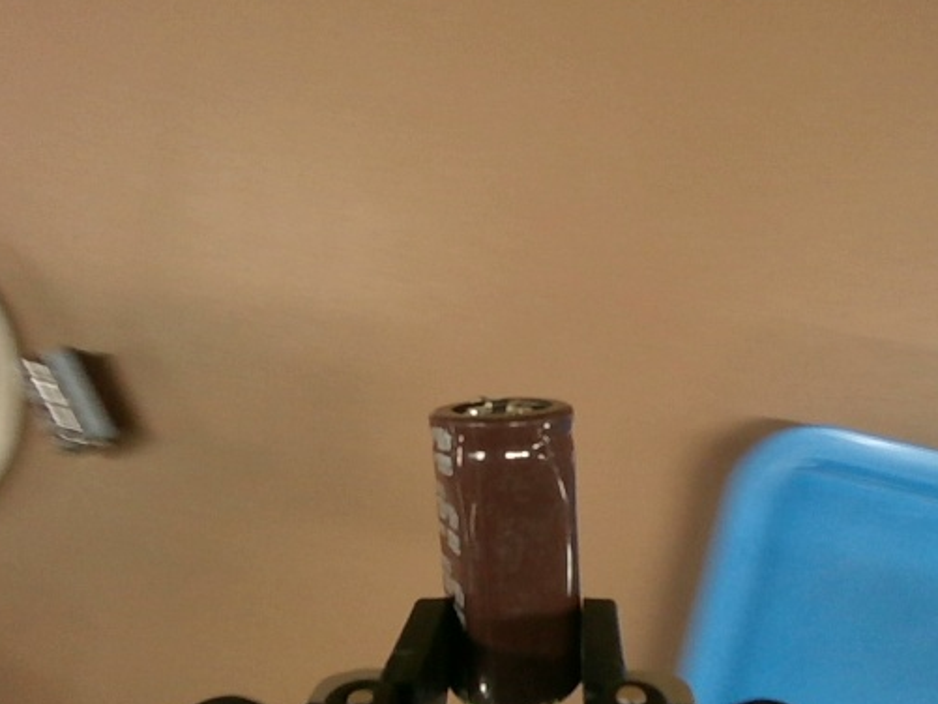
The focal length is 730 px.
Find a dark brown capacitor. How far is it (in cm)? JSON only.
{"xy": [504, 450], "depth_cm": 13.4}
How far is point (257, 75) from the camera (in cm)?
34.5
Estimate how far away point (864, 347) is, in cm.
32.7
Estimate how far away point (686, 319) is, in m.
0.334
